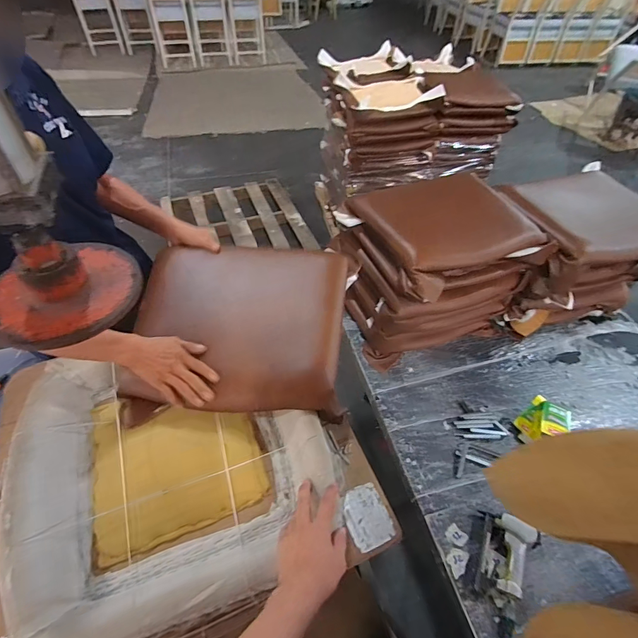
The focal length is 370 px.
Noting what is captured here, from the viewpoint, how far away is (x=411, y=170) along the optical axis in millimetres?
2301

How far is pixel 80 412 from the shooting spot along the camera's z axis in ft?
2.487

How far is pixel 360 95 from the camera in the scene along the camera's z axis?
2177 millimetres

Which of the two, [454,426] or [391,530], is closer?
[391,530]

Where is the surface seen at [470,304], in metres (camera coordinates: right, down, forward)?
(0.485, -0.046, 1.168)

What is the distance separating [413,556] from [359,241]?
1.306 metres

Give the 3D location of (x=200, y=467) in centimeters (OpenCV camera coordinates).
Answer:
(-23.3, 29.1, 71.9)

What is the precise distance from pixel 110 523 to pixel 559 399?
1233 mm

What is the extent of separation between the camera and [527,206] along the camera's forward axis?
115.5cm

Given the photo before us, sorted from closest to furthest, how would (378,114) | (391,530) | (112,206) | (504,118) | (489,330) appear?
(391,530) → (112,206) → (489,330) → (378,114) → (504,118)

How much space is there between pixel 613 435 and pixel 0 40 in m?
1.182

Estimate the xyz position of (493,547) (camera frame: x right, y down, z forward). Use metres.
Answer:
(0.418, 0.547, 0.876)

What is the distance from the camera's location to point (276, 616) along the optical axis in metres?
0.442

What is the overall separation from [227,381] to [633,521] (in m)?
0.641

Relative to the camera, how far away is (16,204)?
0.275 meters

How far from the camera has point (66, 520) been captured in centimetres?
62.7

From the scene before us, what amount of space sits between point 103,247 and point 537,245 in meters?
1.078

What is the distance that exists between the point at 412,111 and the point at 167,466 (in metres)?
2.054

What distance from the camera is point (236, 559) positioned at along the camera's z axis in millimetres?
589

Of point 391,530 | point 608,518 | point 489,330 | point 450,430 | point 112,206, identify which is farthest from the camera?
point 489,330

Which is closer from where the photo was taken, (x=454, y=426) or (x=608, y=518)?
(x=608, y=518)

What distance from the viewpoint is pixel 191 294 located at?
838 mm
